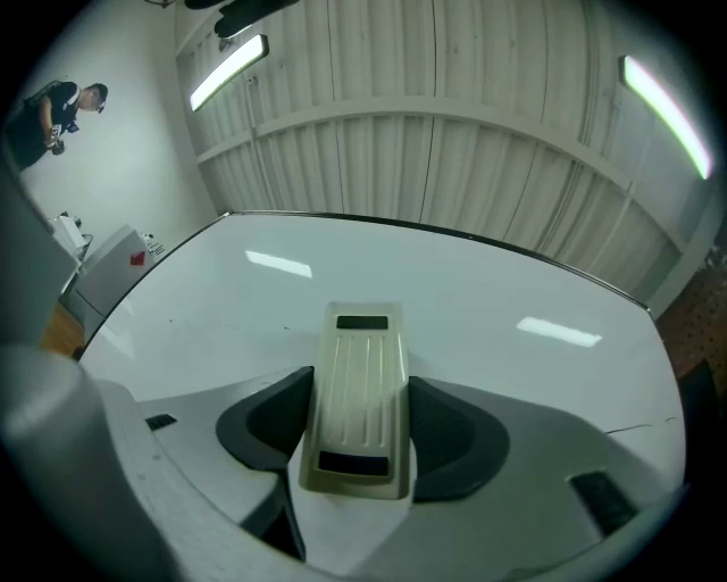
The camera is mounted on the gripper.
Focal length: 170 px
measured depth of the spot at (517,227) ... 0.979 m
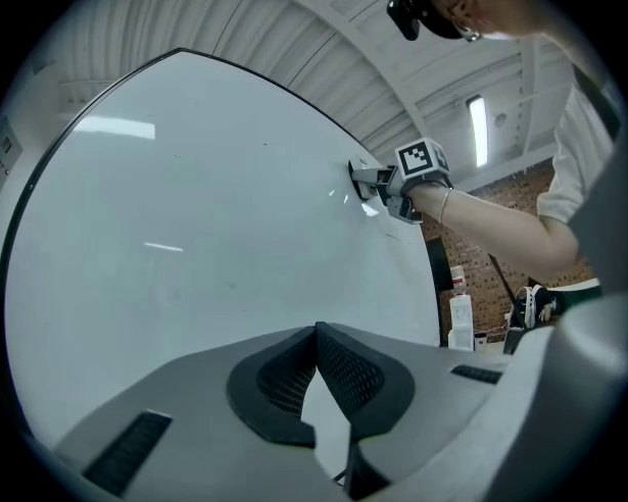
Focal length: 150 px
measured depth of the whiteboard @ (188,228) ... 0.115 m
